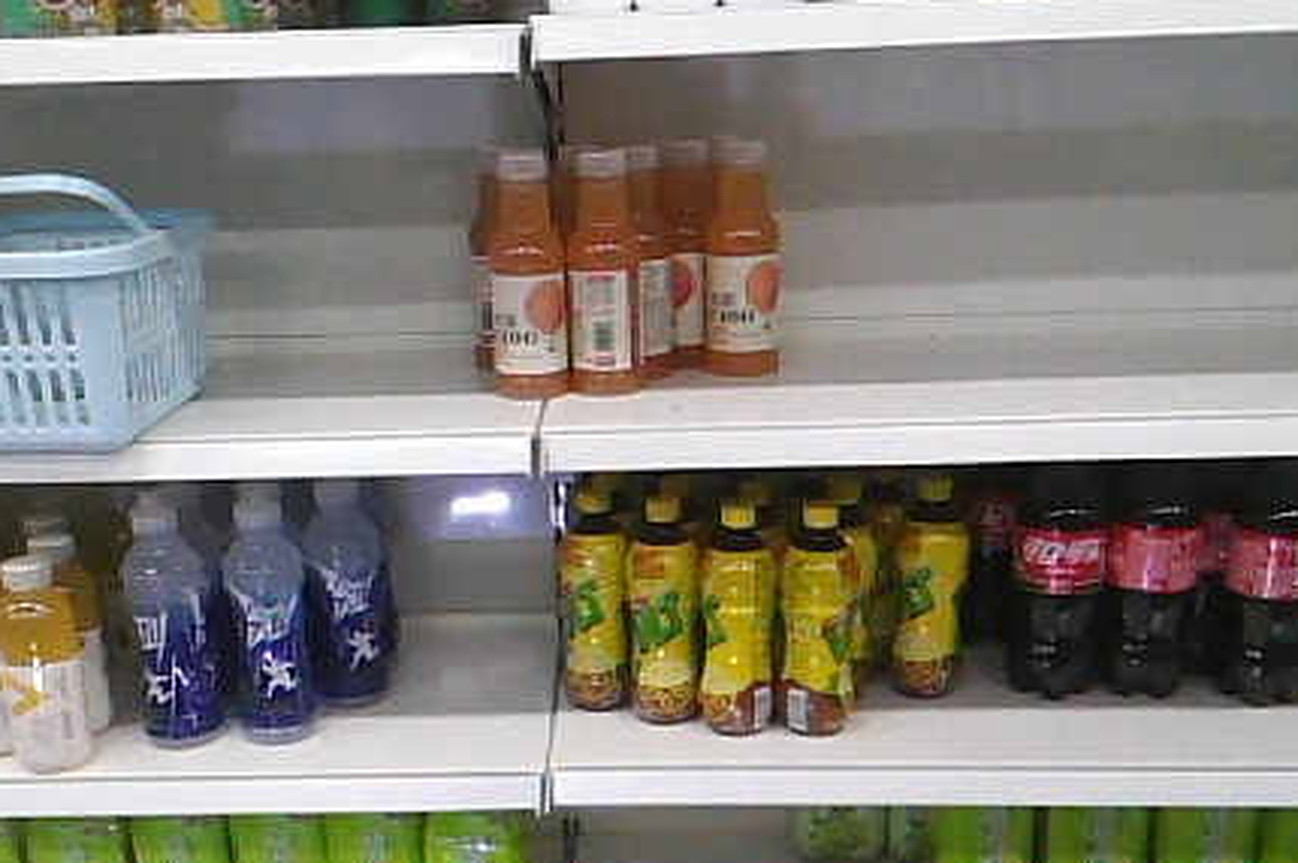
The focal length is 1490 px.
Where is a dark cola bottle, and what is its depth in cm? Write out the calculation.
Location: (1061, 514)
Edges: (1011, 577), (1102, 585)
Size in pixels = √((1102 − 1011)² + (585 − 577)²) = 91 px
True size ≈ 7.7 cm
Distance = focal length × true size / size in pixels = 1490 × 7.7 / 91 = 126.1 cm
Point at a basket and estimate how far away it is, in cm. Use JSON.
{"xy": [55, 321], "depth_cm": 110.3}
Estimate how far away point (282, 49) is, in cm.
106.0
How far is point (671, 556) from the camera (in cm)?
128.8
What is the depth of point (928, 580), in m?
1.333
